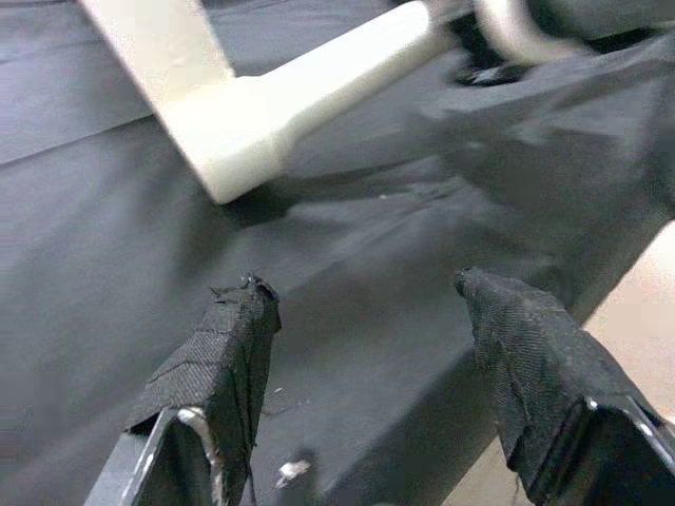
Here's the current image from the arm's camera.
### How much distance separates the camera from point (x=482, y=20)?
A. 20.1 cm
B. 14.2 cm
A. 20.1 cm

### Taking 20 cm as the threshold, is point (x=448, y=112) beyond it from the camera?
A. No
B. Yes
B. Yes

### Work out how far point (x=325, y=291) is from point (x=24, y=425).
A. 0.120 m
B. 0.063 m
A. 0.120 m

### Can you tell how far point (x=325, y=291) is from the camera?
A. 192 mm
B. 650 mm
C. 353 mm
A. 192 mm

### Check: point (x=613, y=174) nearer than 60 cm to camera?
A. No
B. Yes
B. Yes

